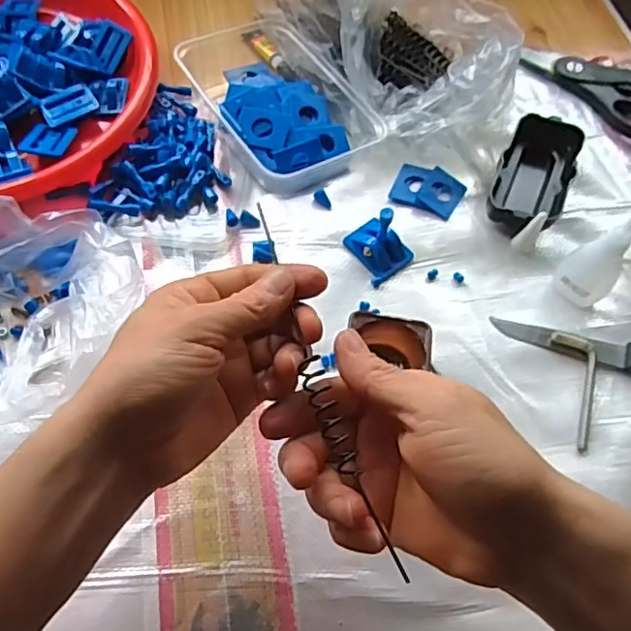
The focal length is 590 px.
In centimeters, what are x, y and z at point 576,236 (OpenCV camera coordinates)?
(18.8, -5.6, 48.7)

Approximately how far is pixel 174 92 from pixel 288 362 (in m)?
0.345

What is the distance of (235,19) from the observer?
0.607 metres

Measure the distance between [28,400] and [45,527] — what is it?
0.129 m

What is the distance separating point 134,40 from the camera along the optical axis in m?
0.520

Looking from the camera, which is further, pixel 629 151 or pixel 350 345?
pixel 629 151

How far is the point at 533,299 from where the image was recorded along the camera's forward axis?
18.08 inches

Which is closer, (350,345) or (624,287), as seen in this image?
(350,345)

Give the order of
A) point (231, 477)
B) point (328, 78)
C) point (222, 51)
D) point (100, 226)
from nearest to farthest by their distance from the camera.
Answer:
point (231, 477), point (100, 226), point (328, 78), point (222, 51)

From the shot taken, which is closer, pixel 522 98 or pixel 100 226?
pixel 100 226

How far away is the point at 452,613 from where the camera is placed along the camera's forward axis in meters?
0.333

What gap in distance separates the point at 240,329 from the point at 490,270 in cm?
25.8

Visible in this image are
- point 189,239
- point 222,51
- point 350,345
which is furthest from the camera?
point 222,51

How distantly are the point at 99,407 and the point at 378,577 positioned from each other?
19.6 centimetres

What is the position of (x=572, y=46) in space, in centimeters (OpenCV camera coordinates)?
(23.5, -25.2, 63.0)

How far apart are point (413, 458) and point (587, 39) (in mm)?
547

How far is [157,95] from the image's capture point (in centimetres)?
50.9

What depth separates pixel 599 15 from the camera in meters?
0.661

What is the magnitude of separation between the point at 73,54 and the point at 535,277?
421 millimetres

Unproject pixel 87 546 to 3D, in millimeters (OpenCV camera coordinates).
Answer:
(-100, 101, 240)

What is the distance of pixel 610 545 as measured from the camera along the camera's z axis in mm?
252

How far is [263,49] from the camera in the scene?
0.557 m

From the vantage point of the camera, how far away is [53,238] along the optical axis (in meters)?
0.386
